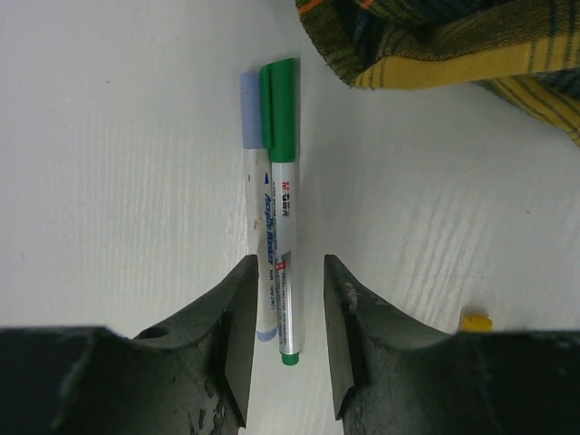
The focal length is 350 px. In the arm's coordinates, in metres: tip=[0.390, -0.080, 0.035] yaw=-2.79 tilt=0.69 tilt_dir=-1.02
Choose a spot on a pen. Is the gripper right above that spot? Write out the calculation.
Pen: at (256, 162)
Going straight down, the gripper lands at: (293, 256)
Gap right in the image ≈ -0.015 m
Gap up in the image ≈ 0.042 m
Image right, in the arm's axes = (cos(yaw), sin(yaw)) = (cos(-2.79), sin(-2.79)) = (-0.939, -0.344)
Image up, in the arm's axes = (-sin(yaw), cos(yaw)) = (0.344, -0.939)
Move = gap right × image right + gap up × image up = -0.015 × (-0.939, -0.344) + 0.042 × (0.344, -0.939) = (0.029, -0.034) m
Goal = tip + move = (0.390, -0.080) + (0.029, -0.034) = (0.419, -0.114) m
Distance to move = √(0.029² + (-0.034)²) = 0.045 m
Lined up (within 0.02 m)? 0.045 ≥ 0.02, so no
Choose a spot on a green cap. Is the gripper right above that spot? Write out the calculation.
Green cap: at (276, 76)
Going straight down, the gripper lands at: (293, 256)
Gap right in the image ≈ -0.004 m
Gap up in the image ≈ 0.075 m
Image right, in the arm's axes = (cos(yaw), sin(yaw)) = (cos(-2.79), sin(-2.79)) = (-0.939, -0.344)
Image up, in the arm's axes = (-sin(yaw), cos(yaw)) = (0.344, -0.939)
Move = gap right × image right + gap up × image up = -0.004 × (-0.939, -0.344) + 0.075 × (0.344, -0.939) = (0.030, -0.069) m
Goal = tip + move = (0.390, -0.080) + (0.030, -0.069) = (0.420, -0.149) m
Distance to move = √(0.030² + (-0.069)²) = 0.075 m
Lined up (within 0.02 m)? 0.075 ≥ 0.02, so no
